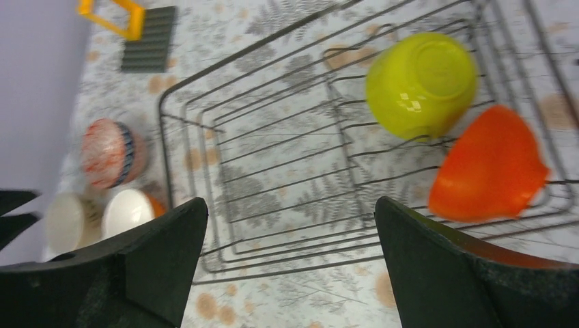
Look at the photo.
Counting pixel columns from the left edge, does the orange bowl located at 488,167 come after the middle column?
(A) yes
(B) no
A
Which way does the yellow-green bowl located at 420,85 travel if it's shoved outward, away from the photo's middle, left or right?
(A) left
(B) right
B
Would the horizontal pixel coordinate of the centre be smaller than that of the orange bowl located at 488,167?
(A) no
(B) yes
B
